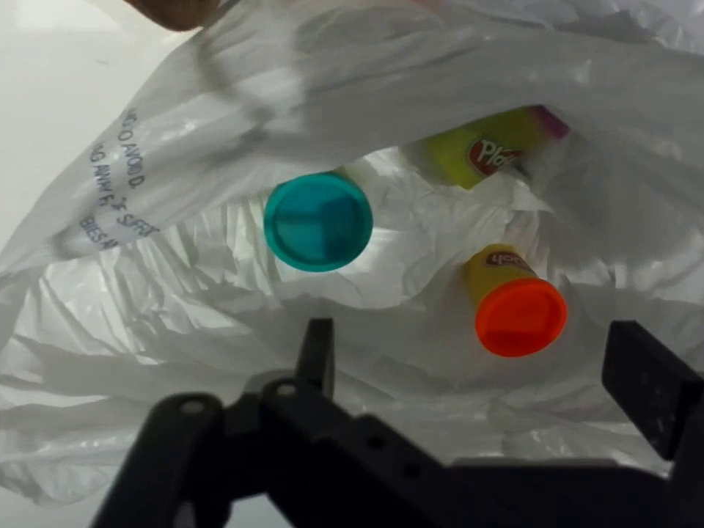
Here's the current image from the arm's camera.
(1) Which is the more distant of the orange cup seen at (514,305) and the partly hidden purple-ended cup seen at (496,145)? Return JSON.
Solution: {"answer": "orange cup"}
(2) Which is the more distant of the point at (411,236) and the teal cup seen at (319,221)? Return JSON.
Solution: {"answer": "point at (411,236)"}
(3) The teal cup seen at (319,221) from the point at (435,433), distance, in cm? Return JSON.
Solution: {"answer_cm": 22.0}
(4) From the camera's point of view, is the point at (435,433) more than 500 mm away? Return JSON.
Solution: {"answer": false}
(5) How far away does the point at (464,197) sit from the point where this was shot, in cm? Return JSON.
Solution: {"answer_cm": 30.0}
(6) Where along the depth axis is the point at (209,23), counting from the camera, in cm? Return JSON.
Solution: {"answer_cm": 20.4}
